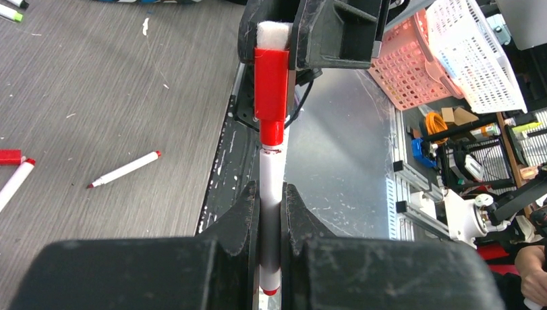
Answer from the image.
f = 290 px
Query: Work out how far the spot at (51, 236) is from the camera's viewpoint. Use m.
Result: The z-distance from the camera to the spot at (51, 236) is 0.271m.
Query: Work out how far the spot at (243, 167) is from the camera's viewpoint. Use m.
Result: The z-distance from the camera to the spot at (243, 167) is 0.446m.
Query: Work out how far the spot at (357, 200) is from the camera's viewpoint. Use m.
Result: The z-distance from the camera to the spot at (357, 200) is 0.622m.
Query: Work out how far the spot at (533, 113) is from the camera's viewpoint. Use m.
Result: The z-distance from the camera to the spot at (533, 113) is 2.629m.
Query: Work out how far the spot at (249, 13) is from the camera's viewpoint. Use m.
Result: The z-distance from the camera to the spot at (249, 13) is 0.096m.
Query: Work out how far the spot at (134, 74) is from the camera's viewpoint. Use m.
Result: The z-distance from the camera to the spot at (134, 74) is 0.372m.
